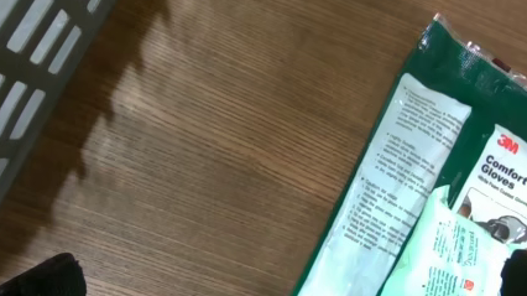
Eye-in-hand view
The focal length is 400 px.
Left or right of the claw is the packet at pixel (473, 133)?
right
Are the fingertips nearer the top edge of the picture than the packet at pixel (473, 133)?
no
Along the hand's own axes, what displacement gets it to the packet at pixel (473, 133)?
4.7 inches to the right, 1.8 inches down, 6.7 inches forward
